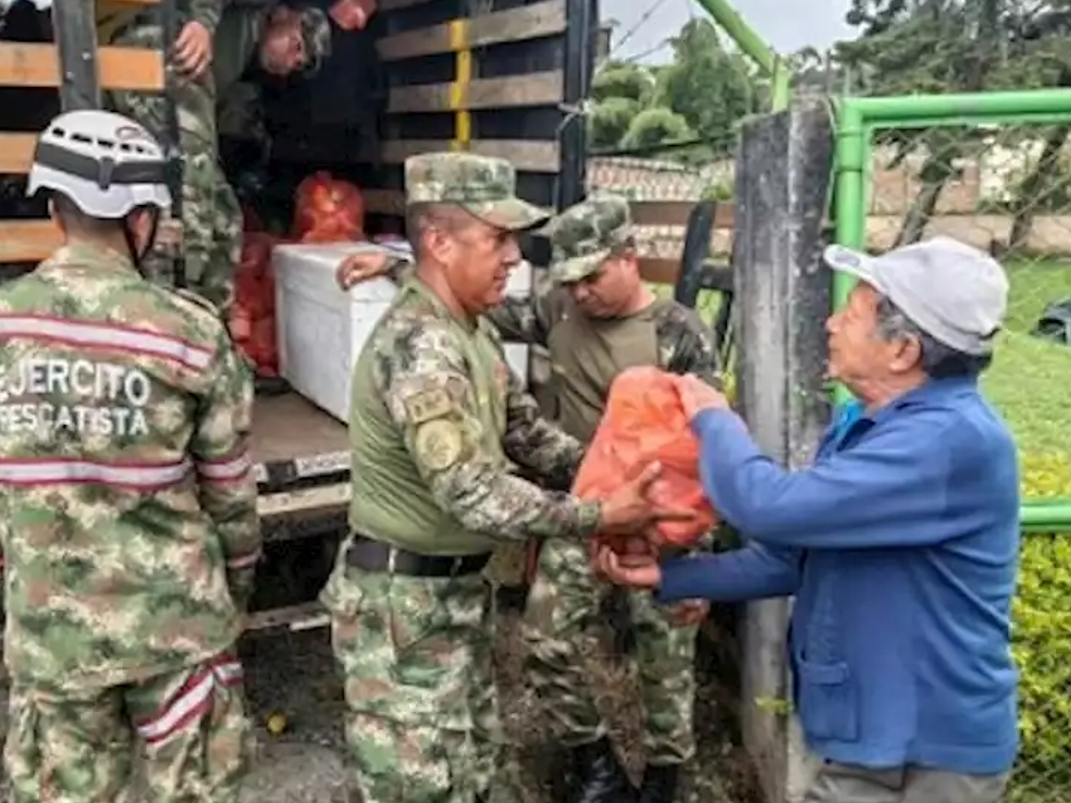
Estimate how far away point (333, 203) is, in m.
4.875
